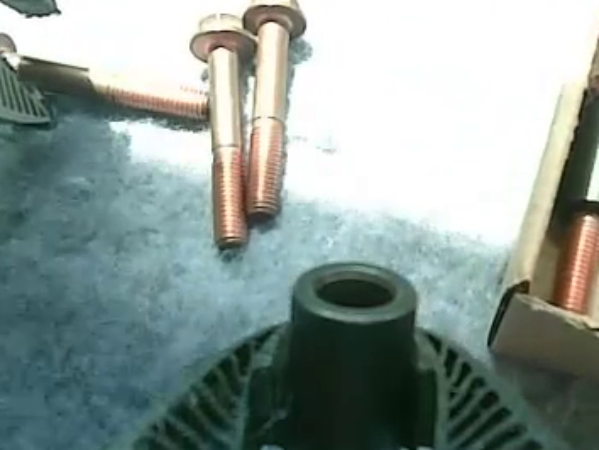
> Would the sleeve near (352, 396) be farther from the viewpoint than the spot at (175, 142)?
no
> I want to know how far the spot at (413, 264) is from the camera. [cm] Digits only.
21.2
> How far is the spot at (175, 142) from the sleeve near (352, 396) in cm? Digits only.
14.1
> What distance is the spot at (109, 408) from the camera at in cm? Digits only.
20.4
> In this picture, how far from the camera is the spot at (588, 249) in cm? Digits only.
19.6
> How far would I have to move to get from the spot at (241, 234) to the spot at (588, 249) in a straight line in cm? Digits only.
9.5
> State how much farther from the camera the spot at (241, 234) is than the spot at (222, 373). [cm] Digits only.
10.3
> Camera-to-spot at (144, 351) range in cm? Digits only.
21.0
